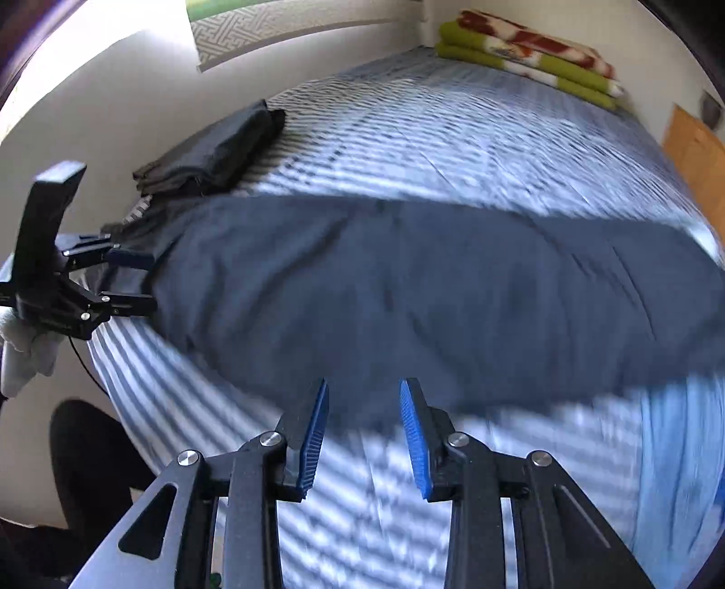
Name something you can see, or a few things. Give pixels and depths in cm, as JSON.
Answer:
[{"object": "striped bedsheet", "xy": [453, 145], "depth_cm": 34.2}, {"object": "pants", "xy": [407, 290], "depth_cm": 23.0}, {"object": "folded dark garment", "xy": [218, 149], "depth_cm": 32.0}]

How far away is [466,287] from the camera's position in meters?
0.225

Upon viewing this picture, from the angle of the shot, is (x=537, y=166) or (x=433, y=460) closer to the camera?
(x=433, y=460)

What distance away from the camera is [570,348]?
0.610ft

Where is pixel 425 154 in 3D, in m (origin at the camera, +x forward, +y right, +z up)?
(0.332, 0.083, 0.218)

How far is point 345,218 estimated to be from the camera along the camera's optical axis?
281 millimetres

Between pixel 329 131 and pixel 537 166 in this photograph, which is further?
pixel 329 131

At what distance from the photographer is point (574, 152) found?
1.064ft

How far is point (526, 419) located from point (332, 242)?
0.229 metres

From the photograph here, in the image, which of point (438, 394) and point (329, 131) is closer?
point (438, 394)

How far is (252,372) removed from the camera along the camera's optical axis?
208 mm

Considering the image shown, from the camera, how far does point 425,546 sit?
13.5 cm

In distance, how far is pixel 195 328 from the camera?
0.229 m

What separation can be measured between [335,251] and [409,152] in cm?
20.5

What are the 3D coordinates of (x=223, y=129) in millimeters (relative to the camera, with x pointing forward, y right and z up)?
(342, -231, 303)

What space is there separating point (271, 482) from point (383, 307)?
0.575ft

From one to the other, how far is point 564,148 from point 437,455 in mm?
534

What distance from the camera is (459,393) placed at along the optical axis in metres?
0.185
